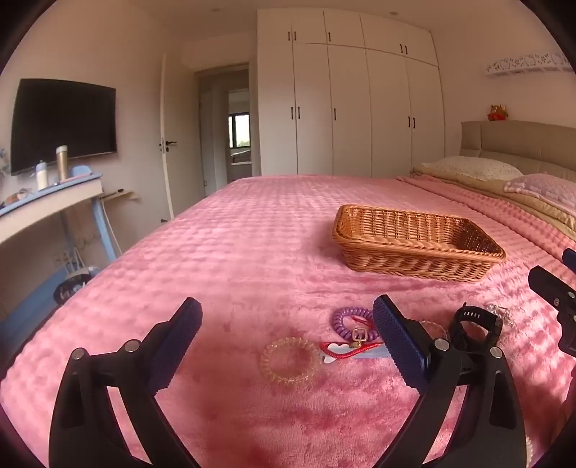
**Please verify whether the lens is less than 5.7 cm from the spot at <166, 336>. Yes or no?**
No.

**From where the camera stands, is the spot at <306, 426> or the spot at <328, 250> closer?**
The spot at <306, 426>.

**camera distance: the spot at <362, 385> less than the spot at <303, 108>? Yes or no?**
Yes.

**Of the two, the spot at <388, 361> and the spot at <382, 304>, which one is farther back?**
The spot at <388, 361>.

